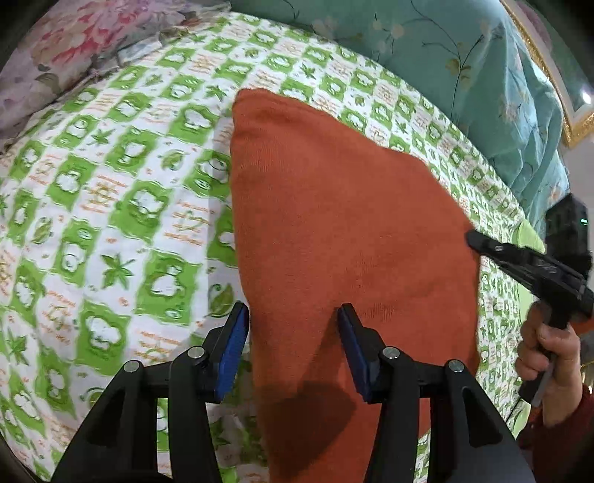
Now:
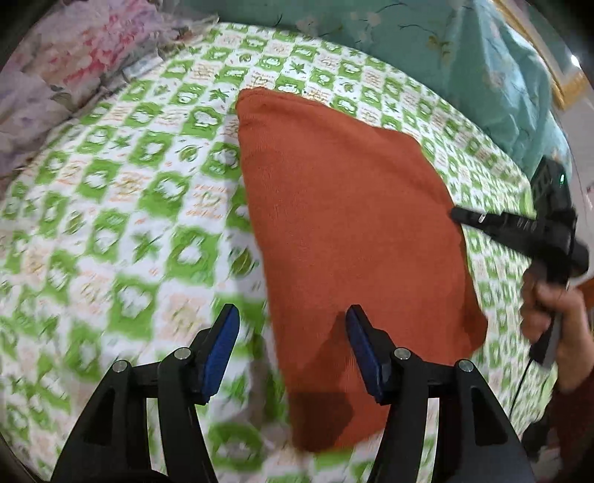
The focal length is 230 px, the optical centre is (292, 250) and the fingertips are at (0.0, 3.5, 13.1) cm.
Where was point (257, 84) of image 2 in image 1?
[260, 85]
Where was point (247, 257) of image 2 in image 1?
[229, 295]
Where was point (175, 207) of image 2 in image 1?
[152, 226]
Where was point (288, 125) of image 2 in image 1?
[291, 135]
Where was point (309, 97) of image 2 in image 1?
[317, 106]
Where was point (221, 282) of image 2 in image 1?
[198, 320]
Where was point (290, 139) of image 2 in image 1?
[292, 151]
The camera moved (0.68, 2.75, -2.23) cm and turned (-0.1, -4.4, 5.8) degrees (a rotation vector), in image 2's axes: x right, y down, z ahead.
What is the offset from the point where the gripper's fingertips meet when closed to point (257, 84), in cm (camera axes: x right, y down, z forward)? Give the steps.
Same point in image 1: (260, 85)
Lens distortion: too large to triangulate
Estimated depth ≈ 23.3 cm
Right of the camera ≈ -4.4 cm
Down from the camera ≈ -20.9 cm
From the fingertips = (right, down, depth) - fingertips = (-4.4, -20.9, 23.3) - (0.0, 3.5, 13.1) = (-4.4, -24.4, 10.2) cm
Between the fingers? no
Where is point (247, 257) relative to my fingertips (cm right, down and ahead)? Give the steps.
Same point in image 1: (229, 295)
Lens distortion: small
Corrected for the turn = (229, 295) rotated by (0.1, 4.4, -5.8) degrees = (252, 299)
Parallax in y = 299 - 257 = 42 px
Pixels from centre = 299 - 250 = 49 px
Depth = (focal length · move down - pixels from centre · move ahead) / parallax = (230 · 2.75 - 49 · (-2.23)) / 42 = (632.5 - (-109.27)) / 42 = 741.77 / 42 = 17.7 cm
Right of the camera = (x - centre x) · depth / focal length = (247 - 292) · 17.7 / 230 = -3.5 cm
Down from the camera = (y - centre y) · depth / focal length = (257 - 250) · 17.7 / 230 = 0.5 cm
From the fingertips = (right, down, depth) - fingertips = (-3.5, 0.5, 17.7) - (0.0, 3.5, 13.1) = (-3.5, -3.0, 4.6) cm
Between the fingers? no
